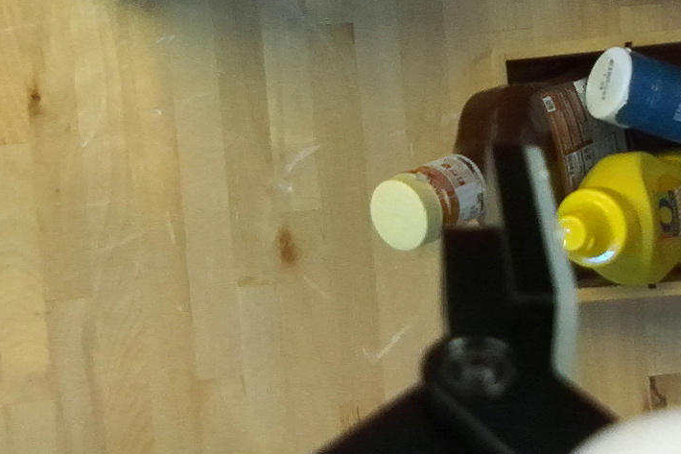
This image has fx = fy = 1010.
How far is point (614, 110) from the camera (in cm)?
53.5
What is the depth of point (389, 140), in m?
0.62
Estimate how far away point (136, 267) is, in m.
0.61
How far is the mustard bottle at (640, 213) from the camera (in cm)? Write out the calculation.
True span: about 7.1 cm
Edge pixels: (618, 154), (664, 277)
Span in the image = sqrt((664 - 618)^2 + (277 - 154)^2) = 131 px
Distance = focal length * true span / span in the image = 1010 * 7.1 / 131 = 54.7 cm
